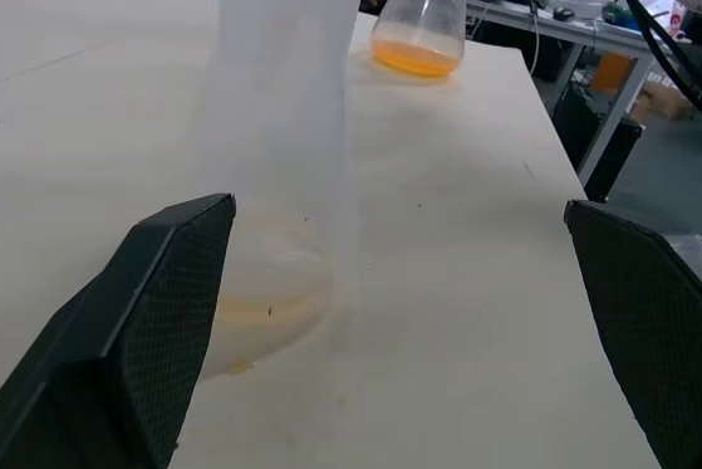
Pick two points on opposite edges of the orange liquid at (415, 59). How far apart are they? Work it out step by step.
Real size ≈ 9.2 cm
Edges: (371, 48), (453, 69)
Size in pixels = √((453 − 371)² + (69 − 48)²) = 85 px
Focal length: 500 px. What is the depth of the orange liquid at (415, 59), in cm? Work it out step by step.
Distance from the camera = focal length × real size / size in pixels = 500 × 9.2 / 85 = 54.1 cm
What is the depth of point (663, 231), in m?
0.074
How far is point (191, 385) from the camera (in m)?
0.077
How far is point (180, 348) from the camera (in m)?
0.072
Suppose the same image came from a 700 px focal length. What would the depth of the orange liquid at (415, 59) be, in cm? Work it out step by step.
Distance from the camera = focal length × real size / size in pixels = 700 × 9.2 / 85 = 75.8 cm
